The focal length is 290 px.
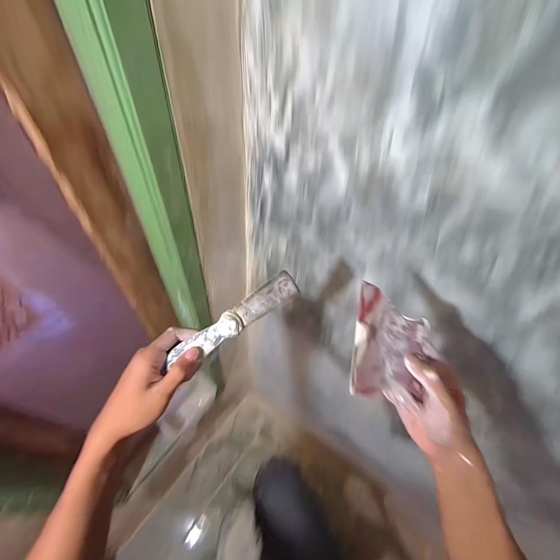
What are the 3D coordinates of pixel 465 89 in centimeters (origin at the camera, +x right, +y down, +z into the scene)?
(17.5, -17.9, 27.1)

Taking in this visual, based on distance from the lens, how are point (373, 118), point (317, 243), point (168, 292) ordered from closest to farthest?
point (373, 118)
point (317, 243)
point (168, 292)

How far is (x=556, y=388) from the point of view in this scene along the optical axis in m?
0.429

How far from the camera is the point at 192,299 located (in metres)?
0.613

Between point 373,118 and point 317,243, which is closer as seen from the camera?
point 373,118

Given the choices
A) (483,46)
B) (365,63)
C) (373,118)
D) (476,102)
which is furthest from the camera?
(373,118)

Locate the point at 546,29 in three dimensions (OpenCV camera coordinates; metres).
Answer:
(0.204, -0.192, 0.220)

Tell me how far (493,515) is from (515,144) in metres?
0.392

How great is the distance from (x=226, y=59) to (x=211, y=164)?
13.1cm

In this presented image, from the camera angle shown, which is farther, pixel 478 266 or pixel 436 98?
pixel 478 266

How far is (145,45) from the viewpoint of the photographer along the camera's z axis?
27.9cm

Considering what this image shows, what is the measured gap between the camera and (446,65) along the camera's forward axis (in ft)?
0.876

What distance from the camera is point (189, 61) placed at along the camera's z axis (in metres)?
0.321

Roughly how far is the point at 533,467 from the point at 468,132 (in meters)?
0.684

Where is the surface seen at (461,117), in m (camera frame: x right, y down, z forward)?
(0.180, -0.162, 0.286)

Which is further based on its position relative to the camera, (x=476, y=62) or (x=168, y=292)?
(x=168, y=292)

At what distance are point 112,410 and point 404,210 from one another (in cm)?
43.6

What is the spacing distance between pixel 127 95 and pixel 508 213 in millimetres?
426

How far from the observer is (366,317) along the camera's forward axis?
317 mm

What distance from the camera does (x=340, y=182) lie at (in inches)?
16.27

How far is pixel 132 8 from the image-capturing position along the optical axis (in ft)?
0.838

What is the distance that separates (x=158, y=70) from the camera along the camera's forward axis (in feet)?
0.984

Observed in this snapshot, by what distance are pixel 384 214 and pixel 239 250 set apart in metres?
0.346
